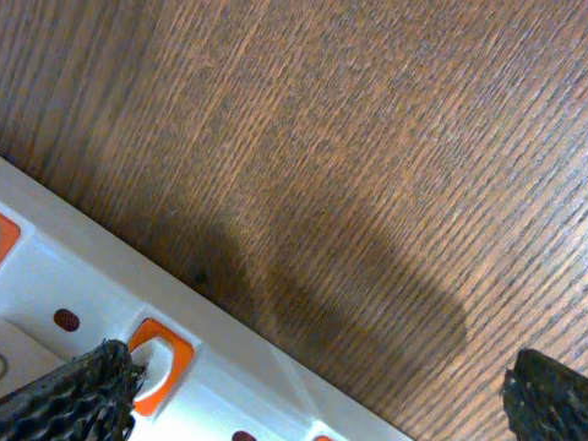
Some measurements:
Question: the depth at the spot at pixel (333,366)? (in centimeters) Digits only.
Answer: 11.9

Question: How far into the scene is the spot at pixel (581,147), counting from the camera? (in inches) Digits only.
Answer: 3.6

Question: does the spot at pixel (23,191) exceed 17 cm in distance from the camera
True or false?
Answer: false

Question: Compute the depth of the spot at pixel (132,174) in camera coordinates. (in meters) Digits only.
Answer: 0.120

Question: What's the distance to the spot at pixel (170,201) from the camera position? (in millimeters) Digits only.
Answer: 119

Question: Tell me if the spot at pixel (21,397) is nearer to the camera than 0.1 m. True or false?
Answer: true

